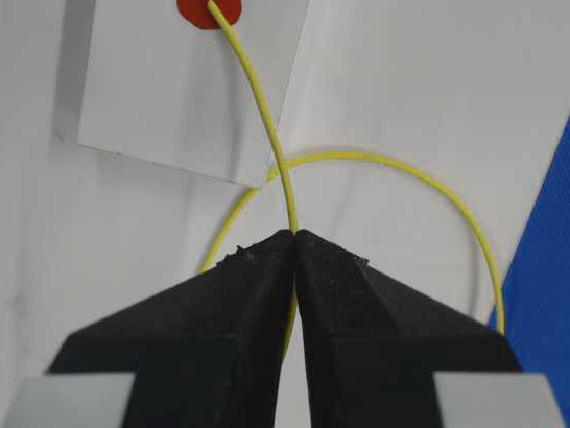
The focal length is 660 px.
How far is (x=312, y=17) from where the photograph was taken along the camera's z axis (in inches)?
7.65

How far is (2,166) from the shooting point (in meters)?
0.209

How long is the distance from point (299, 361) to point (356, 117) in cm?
9.0

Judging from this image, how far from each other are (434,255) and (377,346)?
0.497 feet

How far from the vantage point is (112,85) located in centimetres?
18.3

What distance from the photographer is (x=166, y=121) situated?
0.615 ft

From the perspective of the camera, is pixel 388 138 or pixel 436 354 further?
pixel 388 138

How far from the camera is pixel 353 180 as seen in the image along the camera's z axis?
0.212 m

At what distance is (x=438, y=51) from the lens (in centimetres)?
19.8

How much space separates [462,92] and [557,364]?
0.377ft

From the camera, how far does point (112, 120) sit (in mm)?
187

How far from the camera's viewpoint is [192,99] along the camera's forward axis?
0.608 ft

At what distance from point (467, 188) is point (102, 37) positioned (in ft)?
0.390

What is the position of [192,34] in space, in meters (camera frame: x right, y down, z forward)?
(-0.025, -0.048, 0.179)

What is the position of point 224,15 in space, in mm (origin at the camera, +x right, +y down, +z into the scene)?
(-16, -53, 177)

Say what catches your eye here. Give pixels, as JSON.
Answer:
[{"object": "solder", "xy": [266, 123]}]

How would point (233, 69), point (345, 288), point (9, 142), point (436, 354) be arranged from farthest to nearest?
point (9, 142), point (233, 69), point (345, 288), point (436, 354)

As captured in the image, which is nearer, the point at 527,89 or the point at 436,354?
the point at 436,354
